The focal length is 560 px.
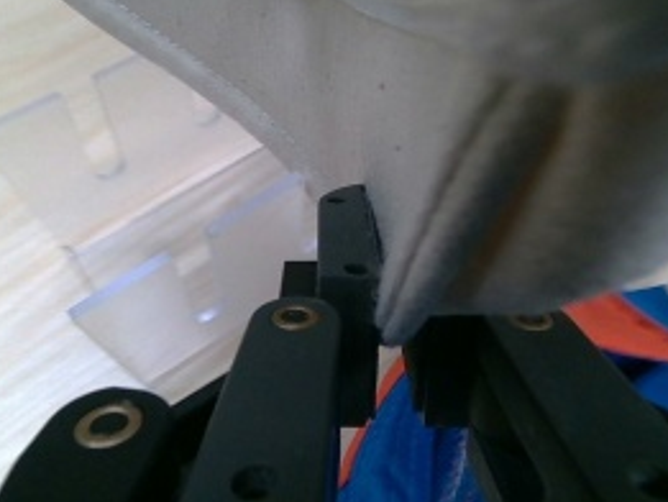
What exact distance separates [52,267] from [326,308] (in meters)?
0.16

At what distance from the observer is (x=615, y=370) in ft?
0.22

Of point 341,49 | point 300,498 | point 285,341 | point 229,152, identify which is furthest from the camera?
point 229,152

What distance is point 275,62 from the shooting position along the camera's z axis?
13.3 cm

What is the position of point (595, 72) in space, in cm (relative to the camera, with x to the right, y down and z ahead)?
(2.9, -2.0, 6.0)

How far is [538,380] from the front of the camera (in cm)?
6.5

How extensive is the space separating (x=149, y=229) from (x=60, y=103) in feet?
0.21

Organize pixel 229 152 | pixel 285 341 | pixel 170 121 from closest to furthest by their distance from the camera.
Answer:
pixel 285 341 < pixel 170 121 < pixel 229 152

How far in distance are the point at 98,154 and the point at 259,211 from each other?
7.2cm

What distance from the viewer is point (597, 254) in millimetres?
71

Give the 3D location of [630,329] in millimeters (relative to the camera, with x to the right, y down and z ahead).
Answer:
(83, 22, 153)

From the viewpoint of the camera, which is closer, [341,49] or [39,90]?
[341,49]

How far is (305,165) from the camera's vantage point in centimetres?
13.0

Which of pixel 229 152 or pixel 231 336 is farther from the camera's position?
pixel 229 152

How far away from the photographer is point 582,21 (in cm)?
6.0

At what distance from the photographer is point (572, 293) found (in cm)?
7.6

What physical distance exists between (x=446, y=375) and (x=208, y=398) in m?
0.04

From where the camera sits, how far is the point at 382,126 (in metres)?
0.10

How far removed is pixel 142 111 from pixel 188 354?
3.10 inches

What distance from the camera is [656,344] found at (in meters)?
0.15

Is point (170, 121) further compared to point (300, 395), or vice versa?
point (170, 121)

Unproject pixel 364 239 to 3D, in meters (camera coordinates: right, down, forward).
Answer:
(0.005, -0.002, 0.092)

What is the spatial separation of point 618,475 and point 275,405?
1.34 inches
